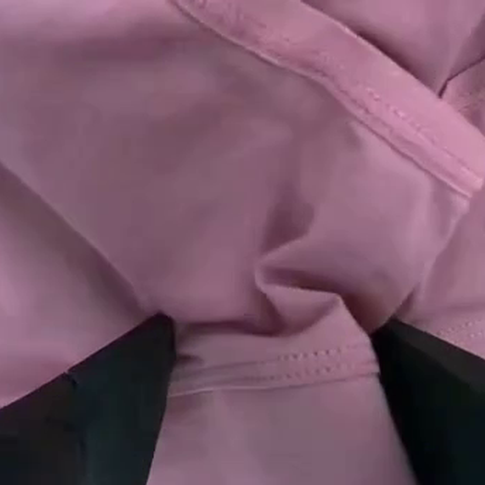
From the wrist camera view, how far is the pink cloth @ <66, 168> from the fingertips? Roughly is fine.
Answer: It's 6 centimetres.
